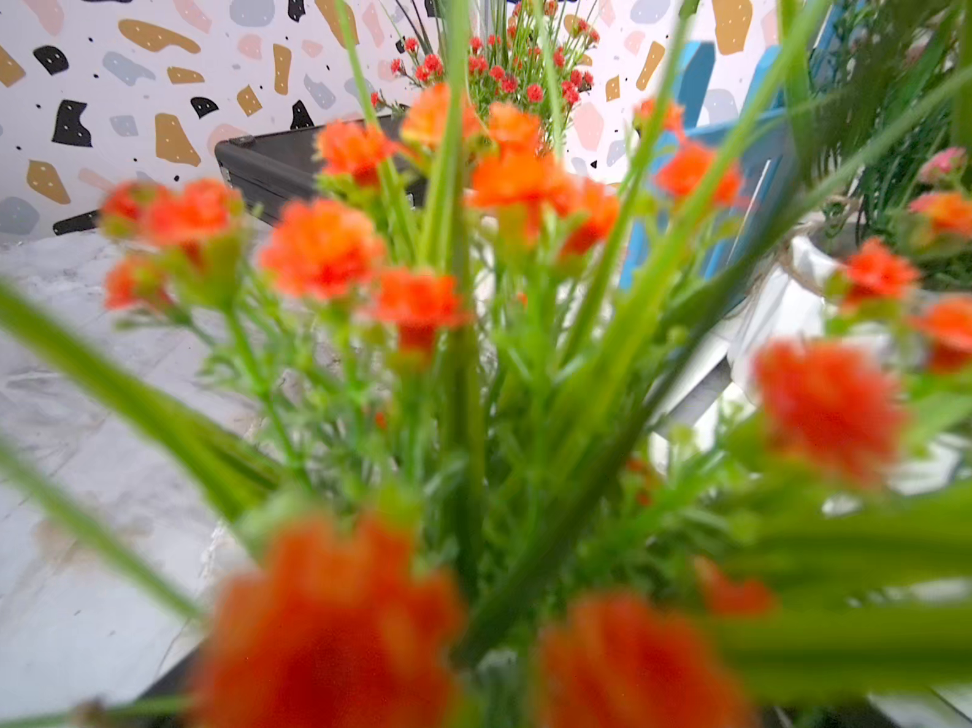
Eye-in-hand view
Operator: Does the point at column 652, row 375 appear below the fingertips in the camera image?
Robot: No.
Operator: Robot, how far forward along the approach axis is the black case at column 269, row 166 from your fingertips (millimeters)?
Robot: It's 350 millimeters.
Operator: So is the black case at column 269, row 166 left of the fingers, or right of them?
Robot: Left, judging by the image.
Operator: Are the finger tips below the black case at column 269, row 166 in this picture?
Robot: Yes.
